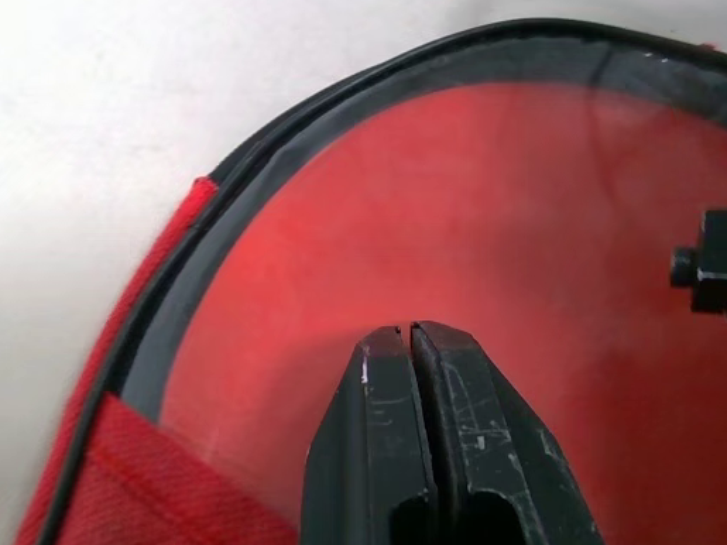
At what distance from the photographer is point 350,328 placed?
105 millimetres

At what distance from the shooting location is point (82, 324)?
4.18 inches

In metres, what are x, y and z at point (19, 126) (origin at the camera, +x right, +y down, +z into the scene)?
(-0.083, -0.035, 0.132)

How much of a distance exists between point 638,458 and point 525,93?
9.2 cm

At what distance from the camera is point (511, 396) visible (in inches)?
2.81

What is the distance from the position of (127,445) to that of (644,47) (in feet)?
0.496

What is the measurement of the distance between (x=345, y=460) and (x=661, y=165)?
0.112 metres

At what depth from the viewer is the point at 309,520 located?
2.35 inches

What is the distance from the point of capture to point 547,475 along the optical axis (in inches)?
2.44

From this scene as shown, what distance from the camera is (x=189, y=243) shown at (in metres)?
0.108

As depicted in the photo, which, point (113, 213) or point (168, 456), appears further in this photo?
point (113, 213)

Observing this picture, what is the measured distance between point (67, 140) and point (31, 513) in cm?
8.4

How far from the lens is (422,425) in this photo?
6.7 centimetres

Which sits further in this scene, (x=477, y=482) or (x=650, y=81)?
(x=650, y=81)

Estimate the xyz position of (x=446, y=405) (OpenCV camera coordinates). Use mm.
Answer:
(10, 17, 69)

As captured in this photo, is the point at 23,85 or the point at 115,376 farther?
the point at 23,85

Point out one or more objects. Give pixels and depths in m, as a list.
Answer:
- table tennis paddle (497, 250): 0.118 m

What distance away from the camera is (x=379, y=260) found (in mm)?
114
